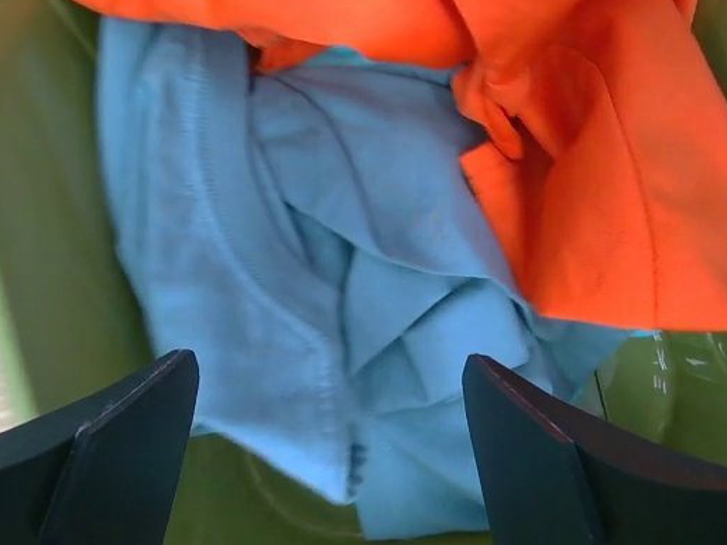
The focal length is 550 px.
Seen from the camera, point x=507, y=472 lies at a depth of 11 cm.
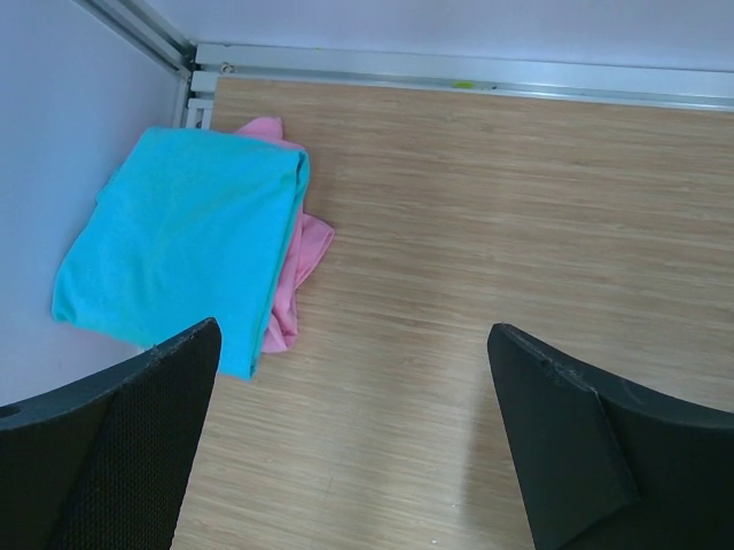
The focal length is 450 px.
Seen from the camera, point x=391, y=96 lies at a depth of 42 cm.
